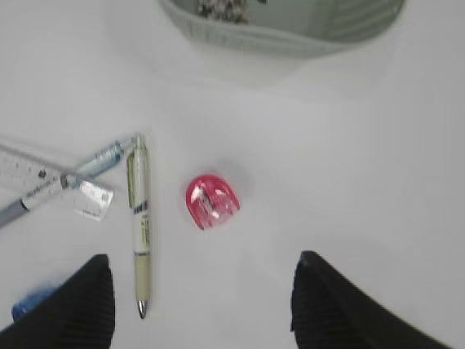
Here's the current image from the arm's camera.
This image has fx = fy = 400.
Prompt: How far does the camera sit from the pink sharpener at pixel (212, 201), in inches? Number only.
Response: 12.0

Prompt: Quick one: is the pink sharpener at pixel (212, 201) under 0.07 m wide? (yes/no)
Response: yes

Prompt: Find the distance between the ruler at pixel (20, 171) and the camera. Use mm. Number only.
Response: 306

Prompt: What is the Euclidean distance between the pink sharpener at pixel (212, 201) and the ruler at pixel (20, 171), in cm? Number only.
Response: 14.7

